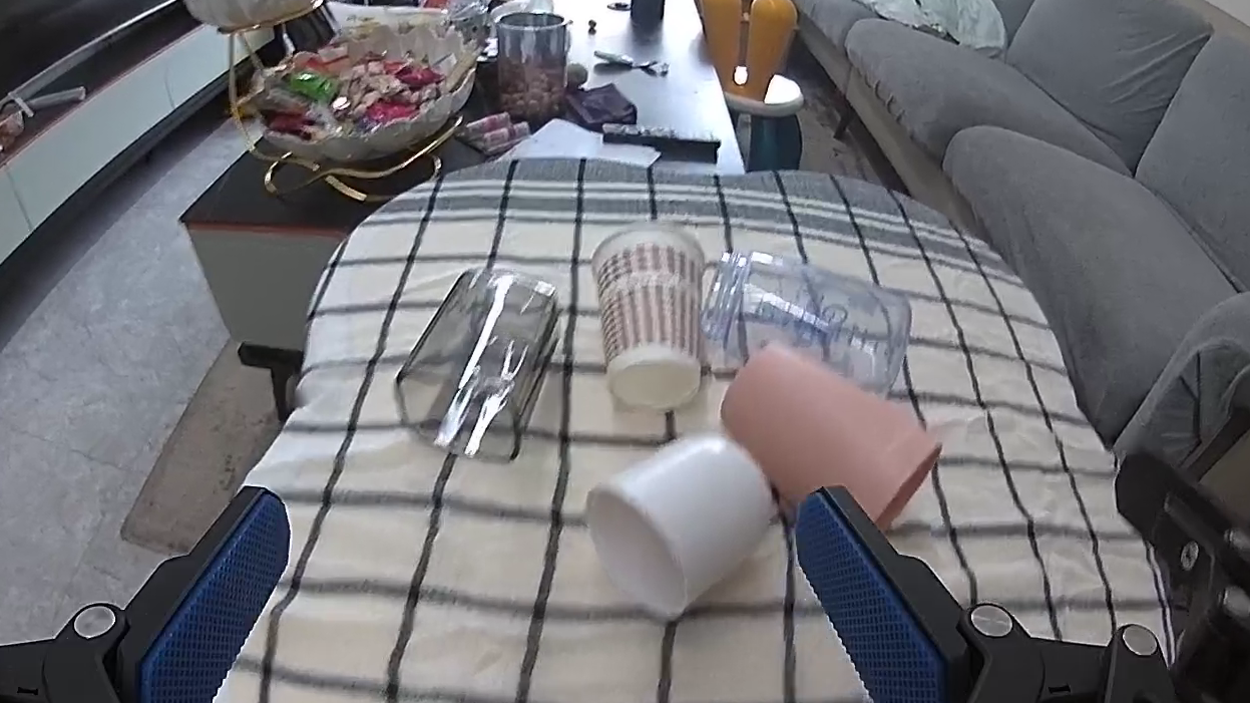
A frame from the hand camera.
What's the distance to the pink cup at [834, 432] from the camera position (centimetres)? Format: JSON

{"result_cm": 26.2}

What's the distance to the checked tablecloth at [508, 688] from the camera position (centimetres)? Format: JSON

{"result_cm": 23.3}

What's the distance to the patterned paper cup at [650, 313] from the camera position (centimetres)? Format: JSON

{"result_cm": 33.2}

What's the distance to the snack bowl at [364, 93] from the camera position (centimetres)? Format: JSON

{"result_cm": 68.9}

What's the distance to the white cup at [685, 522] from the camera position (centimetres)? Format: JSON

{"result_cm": 22.9}

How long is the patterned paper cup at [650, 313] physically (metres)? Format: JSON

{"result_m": 0.113}

